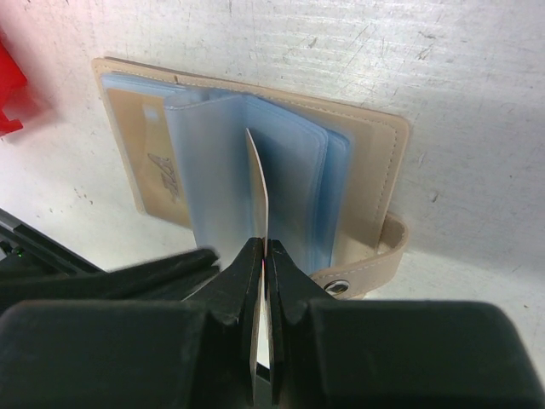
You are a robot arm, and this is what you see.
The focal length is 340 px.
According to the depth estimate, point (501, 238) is 120 mm from the camera.
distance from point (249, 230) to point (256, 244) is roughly 51 mm
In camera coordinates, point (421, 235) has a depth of 137 mm.
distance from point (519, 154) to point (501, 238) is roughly 33 mm
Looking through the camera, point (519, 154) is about 102 mm away.
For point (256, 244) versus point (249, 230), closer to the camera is point (256, 244).
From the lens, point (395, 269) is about 136 mm away.
